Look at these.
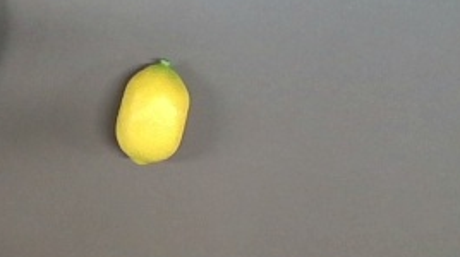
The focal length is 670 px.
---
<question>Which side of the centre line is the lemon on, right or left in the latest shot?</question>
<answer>Left</answer>
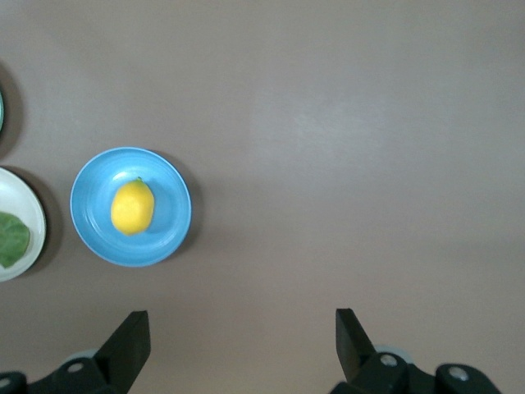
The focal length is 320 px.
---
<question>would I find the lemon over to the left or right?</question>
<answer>Left</answer>
